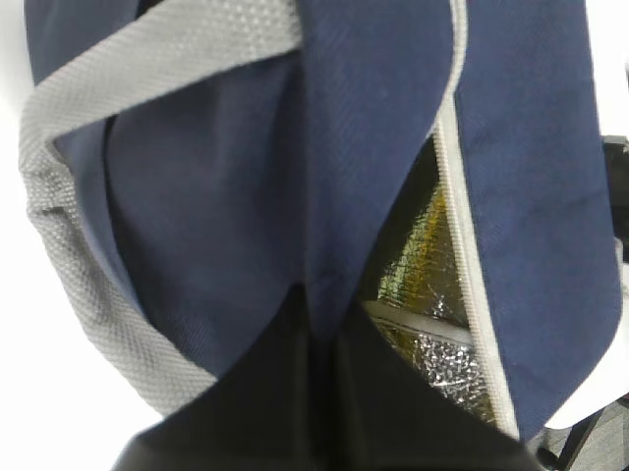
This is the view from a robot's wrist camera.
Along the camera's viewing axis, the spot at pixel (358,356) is 8.4 cm out.
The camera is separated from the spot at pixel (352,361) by 8.2 cm.
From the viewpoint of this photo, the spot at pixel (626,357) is 41.3 cm away.
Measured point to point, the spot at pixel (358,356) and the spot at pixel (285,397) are 1.9 cm apart.
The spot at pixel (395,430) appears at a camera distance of 6.0 cm.
